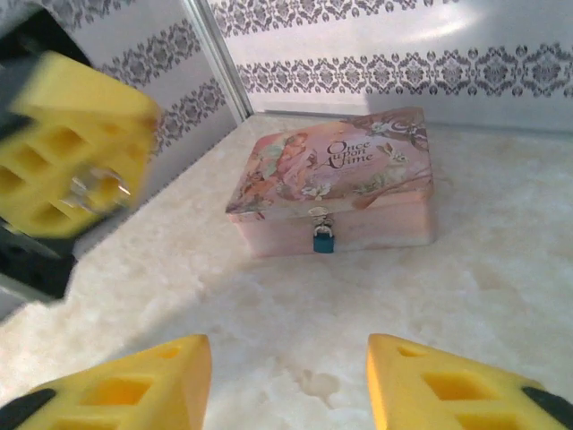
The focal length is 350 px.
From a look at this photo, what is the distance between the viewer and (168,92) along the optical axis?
30.17 inches

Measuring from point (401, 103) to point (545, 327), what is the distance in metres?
0.437

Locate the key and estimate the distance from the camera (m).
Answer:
(94, 188), 0.127 m

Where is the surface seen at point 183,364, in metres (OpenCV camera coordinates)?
(-0.022, 0.030, 0.073)

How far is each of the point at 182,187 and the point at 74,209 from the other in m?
0.597

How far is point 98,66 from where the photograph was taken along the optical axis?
654 mm

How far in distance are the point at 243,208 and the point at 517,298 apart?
0.992ft

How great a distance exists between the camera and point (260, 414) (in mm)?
331

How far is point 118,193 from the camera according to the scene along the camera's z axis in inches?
5.21

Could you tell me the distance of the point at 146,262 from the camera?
0.566 m

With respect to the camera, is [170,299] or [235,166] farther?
[235,166]

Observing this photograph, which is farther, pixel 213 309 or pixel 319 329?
pixel 213 309

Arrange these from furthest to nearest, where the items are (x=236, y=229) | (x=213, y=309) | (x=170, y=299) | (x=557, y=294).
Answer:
1. (x=236, y=229)
2. (x=170, y=299)
3. (x=213, y=309)
4. (x=557, y=294)

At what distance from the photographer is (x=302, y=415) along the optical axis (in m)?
0.318

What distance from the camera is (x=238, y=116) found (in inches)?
35.46

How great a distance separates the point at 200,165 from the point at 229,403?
514mm

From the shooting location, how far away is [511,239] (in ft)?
1.232

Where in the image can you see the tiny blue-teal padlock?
(323, 239)

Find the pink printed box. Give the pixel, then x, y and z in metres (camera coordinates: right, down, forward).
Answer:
(358,170), at (0.084, -0.056, 0.411)

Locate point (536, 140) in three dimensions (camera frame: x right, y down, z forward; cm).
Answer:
(33.7, -10.6, 46.9)
